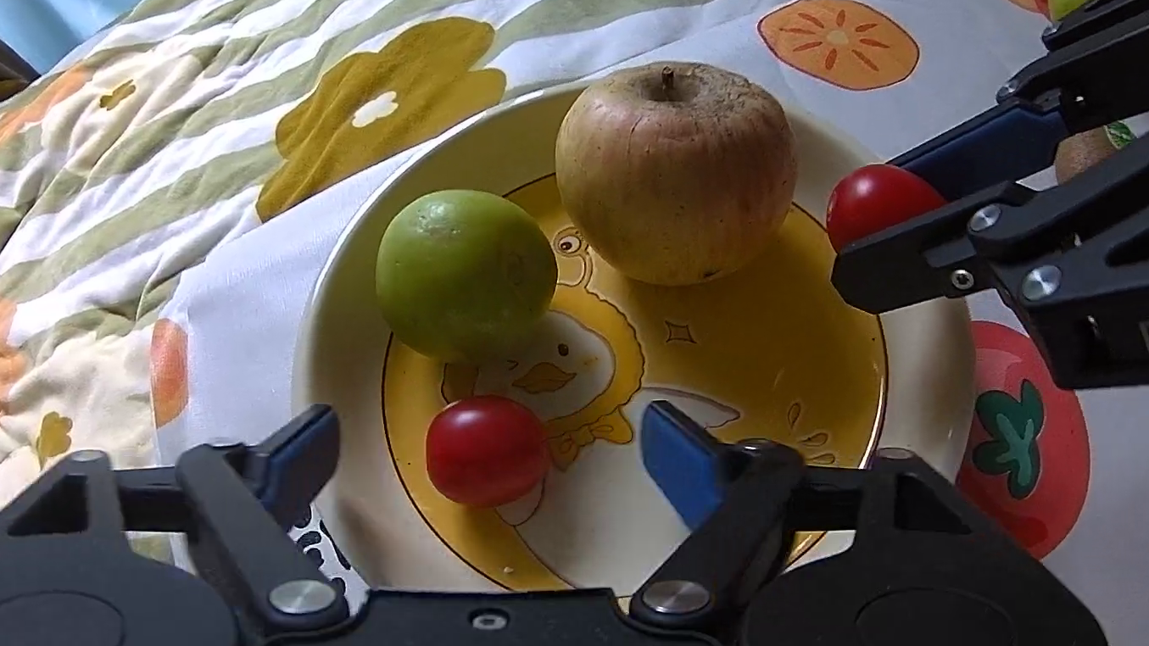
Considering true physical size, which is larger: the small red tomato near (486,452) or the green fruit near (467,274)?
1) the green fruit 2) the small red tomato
1) the green fruit
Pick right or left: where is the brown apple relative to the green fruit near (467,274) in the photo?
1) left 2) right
2) right
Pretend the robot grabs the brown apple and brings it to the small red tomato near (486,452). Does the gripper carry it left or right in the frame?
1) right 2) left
2) left
